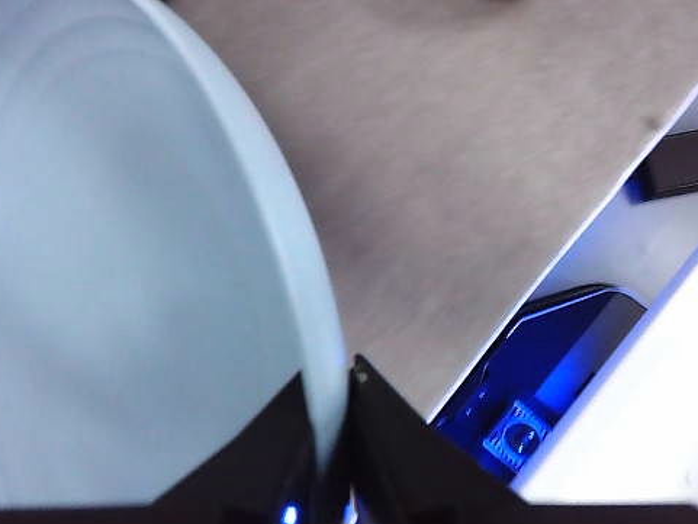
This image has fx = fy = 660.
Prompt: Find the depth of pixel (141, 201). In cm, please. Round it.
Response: approx. 17 cm

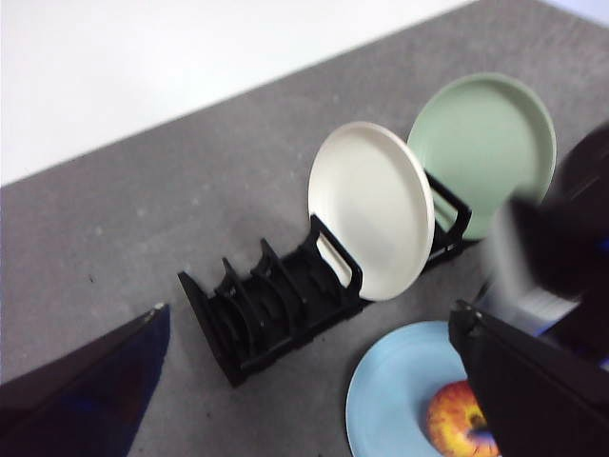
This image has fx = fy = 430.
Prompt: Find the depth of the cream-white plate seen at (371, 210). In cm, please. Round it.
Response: approx. 50 cm

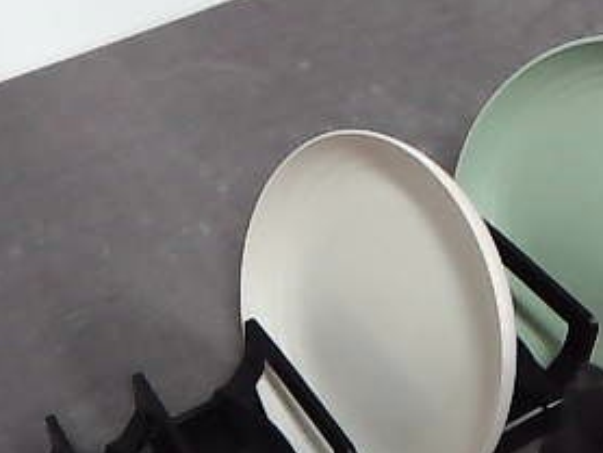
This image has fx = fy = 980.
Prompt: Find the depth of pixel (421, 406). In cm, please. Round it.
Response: approx. 50 cm

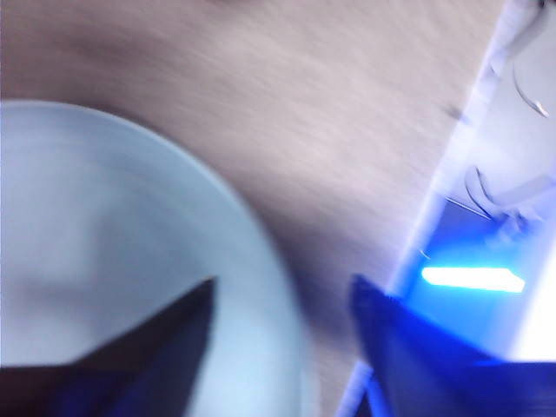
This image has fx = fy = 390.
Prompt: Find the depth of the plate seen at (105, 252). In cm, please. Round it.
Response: approx. 17 cm

